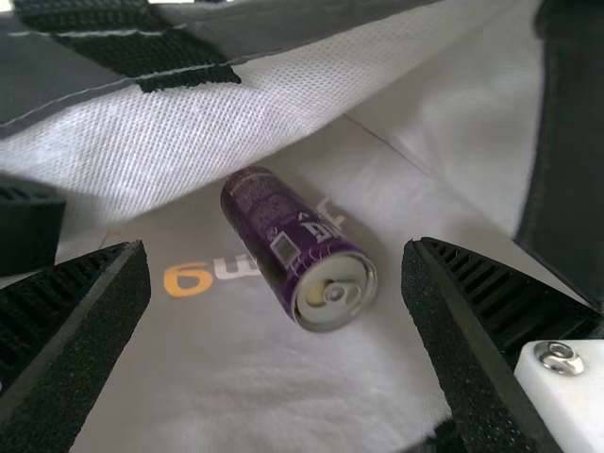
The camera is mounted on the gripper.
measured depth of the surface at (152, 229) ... 31.9 cm
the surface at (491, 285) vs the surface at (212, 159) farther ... the surface at (212, 159)
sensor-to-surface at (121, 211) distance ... 12.4 cm
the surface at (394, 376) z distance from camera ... 20.4 cm
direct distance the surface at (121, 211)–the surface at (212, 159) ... 3.6 cm
